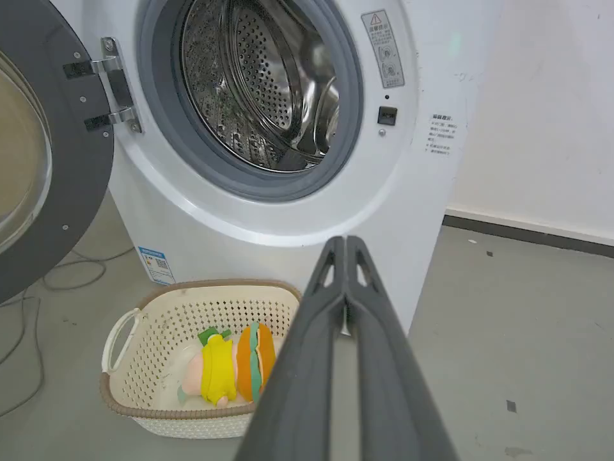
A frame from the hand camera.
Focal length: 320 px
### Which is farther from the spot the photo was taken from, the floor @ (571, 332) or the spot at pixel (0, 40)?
the floor @ (571, 332)

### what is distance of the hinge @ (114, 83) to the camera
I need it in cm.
49.0 cm

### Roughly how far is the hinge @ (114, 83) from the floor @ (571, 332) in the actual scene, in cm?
101.6 cm

